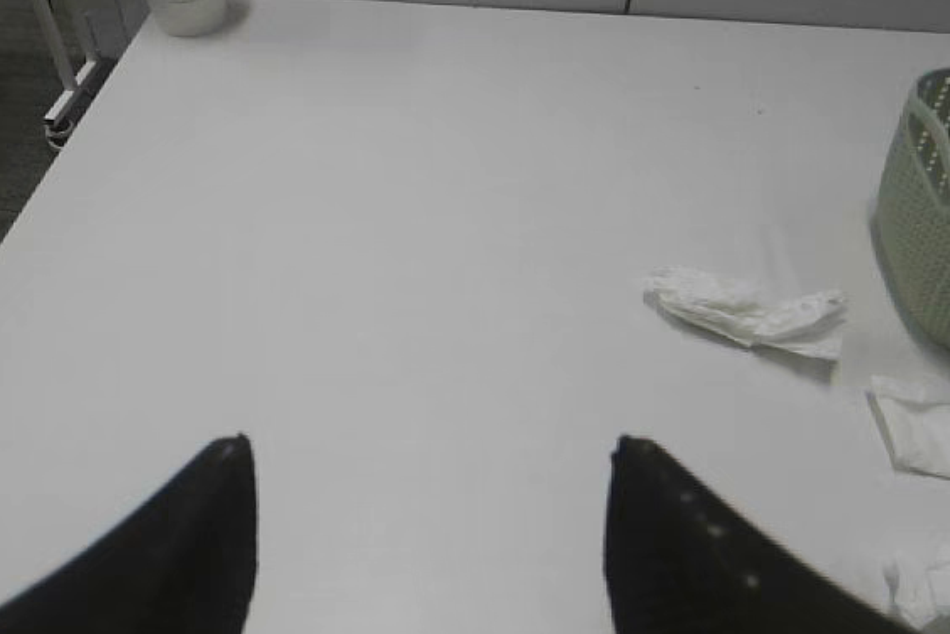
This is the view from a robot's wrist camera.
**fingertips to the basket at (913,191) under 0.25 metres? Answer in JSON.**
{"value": false}

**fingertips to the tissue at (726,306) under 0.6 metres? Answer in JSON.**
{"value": true}

